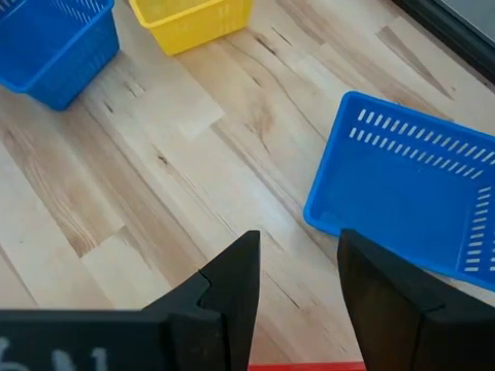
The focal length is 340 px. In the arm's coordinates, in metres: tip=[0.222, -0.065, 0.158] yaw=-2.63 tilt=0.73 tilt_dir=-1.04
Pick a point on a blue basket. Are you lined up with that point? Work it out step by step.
Blue basket: pixel (39, 42)
Spot straight below the gripper: (284, 287)
Gap right in the image ≈ -0.248 m
Gap up in the image ≈ 0.239 m
Image right, in the arm's axes = (cos(yaw), sin(yaw)) = (cos(-2.63), sin(-2.63)) = (-0.872, -0.490)
Image up, in the arm's axes = (-sin(yaw), cos(yaw)) = (0.490, -0.872)
Move = gap right * image right + gap up * image up = -0.248 * (-0.872, -0.490) + 0.239 * (0.490, -0.872) = (0.333, -0.087) m
Goal = tip + move = (0.222, -0.065) + (0.333, -0.087) = (0.555, -0.152) m
Length of the move = sqrt(0.333^2 + (-0.087)^2) = 0.344 m
Lined up (within 0.02 m)? 0.344 >= 0.02, so no
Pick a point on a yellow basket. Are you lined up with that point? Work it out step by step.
Yellow basket: pixel (186, 22)
Spot straight below the gripper: (284, 287)
Gap right in the image ≈ -0.086 m
Gap up in the image ≈ 0.226 m
Image right, in the arm's axes = (cos(yaw), sin(yaw)) = (cos(-2.63), sin(-2.63)) = (-0.872, -0.490)
Image up, in the arm's axes = (-sin(yaw), cos(yaw)) = (0.490, -0.872)
Move = gap right * image right + gap up * image up = -0.086 * (-0.872, -0.490) + 0.226 * (0.490, -0.872) = (0.186, -0.155) m
Goal = tip + move = (0.222, -0.065) + (0.186, -0.155) = (0.408, -0.220) m
Length of the move = sqrt(0.186^2 + (-0.155)^2) = 0.242 m
Lined up (within 0.02 m)? 0.242 >= 0.02, so no
